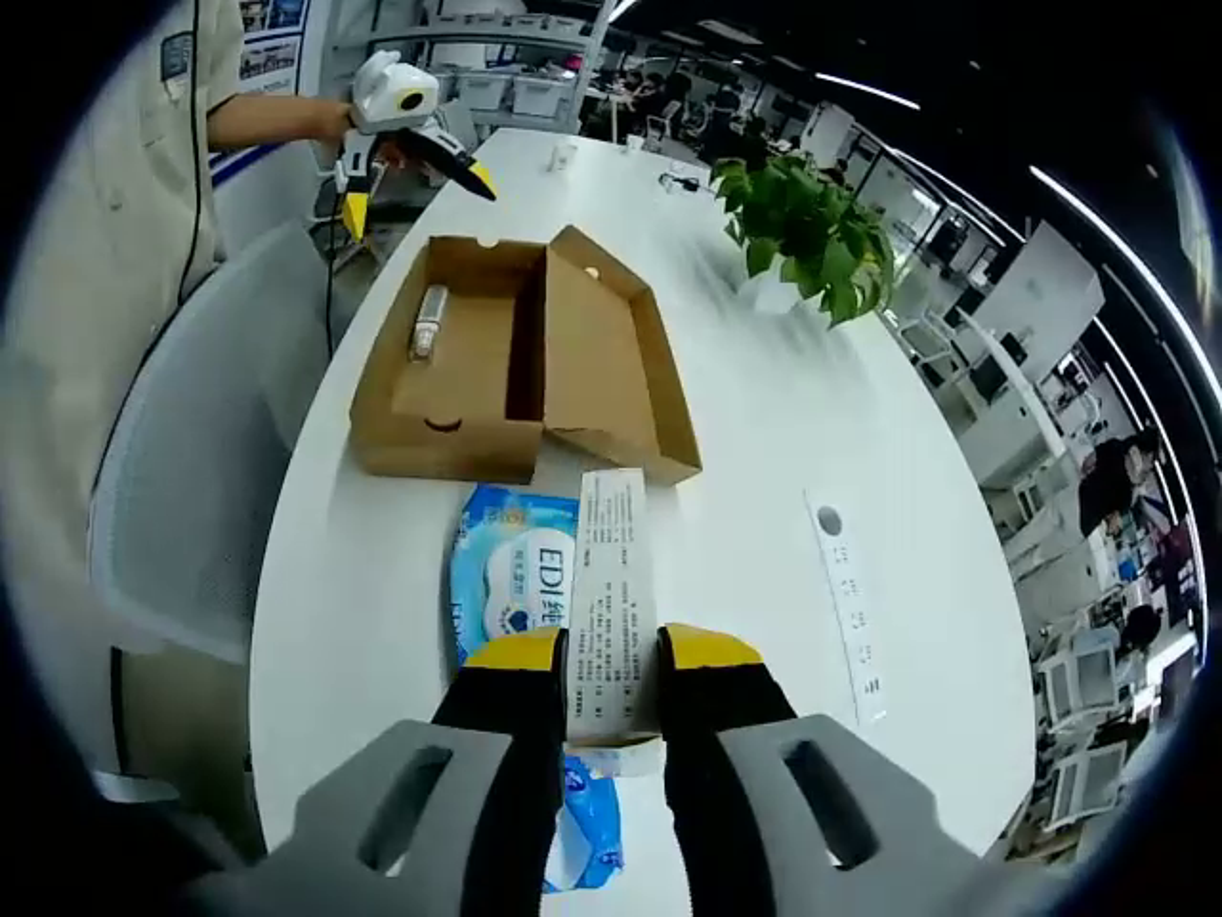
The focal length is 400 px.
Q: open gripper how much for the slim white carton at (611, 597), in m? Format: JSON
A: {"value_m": 0.027}
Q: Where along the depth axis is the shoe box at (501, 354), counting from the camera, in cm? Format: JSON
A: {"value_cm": 44.2}
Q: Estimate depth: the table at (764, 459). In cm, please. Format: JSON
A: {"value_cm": 46.5}
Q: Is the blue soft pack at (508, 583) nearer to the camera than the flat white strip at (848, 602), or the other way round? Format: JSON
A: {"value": "blue soft pack"}
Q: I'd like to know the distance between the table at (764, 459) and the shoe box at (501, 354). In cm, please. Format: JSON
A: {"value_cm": 33.6}
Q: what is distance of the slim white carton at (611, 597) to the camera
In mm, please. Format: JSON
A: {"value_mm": 124}
